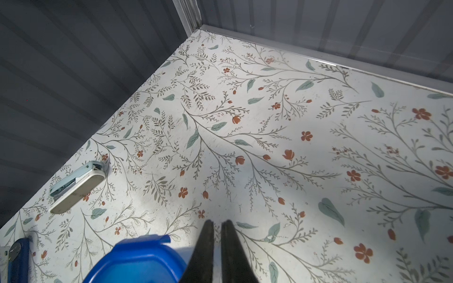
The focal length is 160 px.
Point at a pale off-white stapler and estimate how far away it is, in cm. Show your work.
Location: (77, 187)
Opposite edges: (70, 174), (86, 194)
Span in the image = √((86 - 70)² + (194 - 174)²) = 26 px
Actual span ≈ 4.7 cm
Depth = focal length × actual span / span in the image = 160 × 4.7 / 26 = 28.9 cm
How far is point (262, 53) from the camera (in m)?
0.346
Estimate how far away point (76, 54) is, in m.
0.351
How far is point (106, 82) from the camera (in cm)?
41.6
